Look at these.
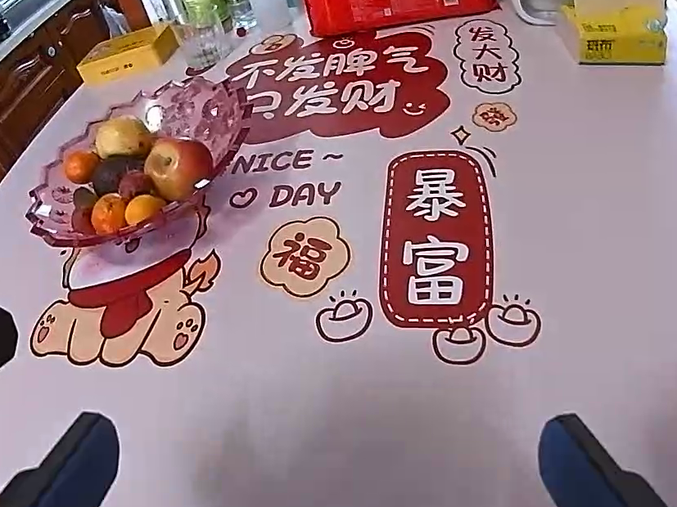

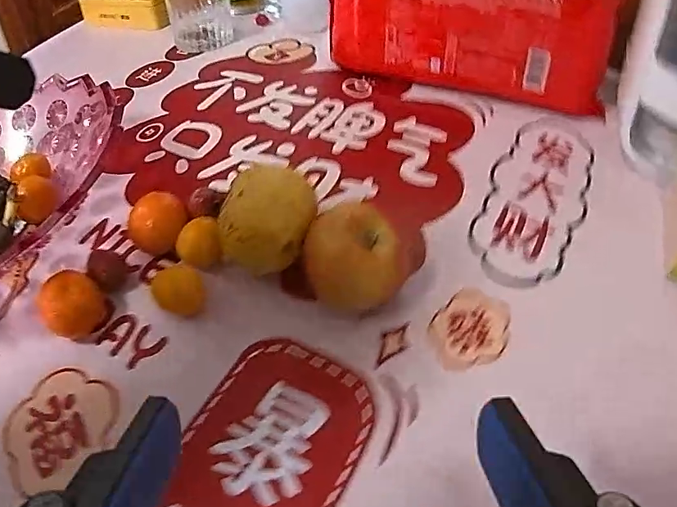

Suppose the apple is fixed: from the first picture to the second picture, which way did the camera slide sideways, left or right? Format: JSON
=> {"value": "left"}
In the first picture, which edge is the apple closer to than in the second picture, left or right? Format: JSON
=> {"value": "left"}
